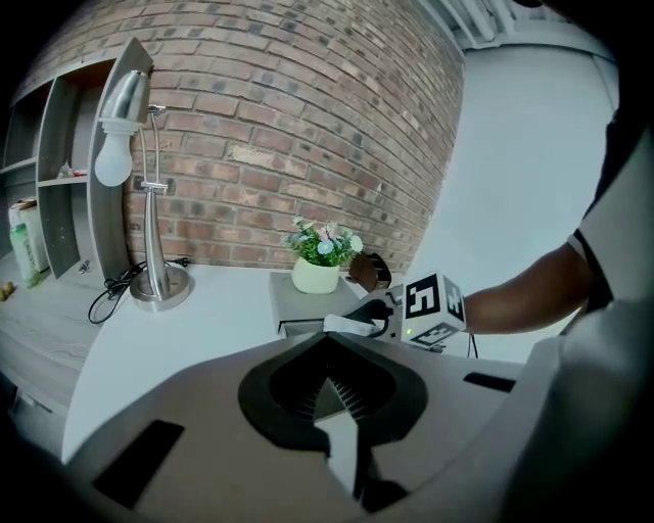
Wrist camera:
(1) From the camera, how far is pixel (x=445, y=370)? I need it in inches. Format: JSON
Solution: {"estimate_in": 1.8}
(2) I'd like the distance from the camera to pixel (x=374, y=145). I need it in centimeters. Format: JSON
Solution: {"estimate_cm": 49.1}
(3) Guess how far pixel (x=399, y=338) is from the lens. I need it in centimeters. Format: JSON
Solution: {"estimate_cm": 19.9}
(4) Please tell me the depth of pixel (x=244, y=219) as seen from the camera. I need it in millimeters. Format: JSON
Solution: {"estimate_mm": 427}
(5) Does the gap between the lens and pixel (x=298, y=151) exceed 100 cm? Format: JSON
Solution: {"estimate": false}
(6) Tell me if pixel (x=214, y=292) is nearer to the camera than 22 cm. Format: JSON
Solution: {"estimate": false}
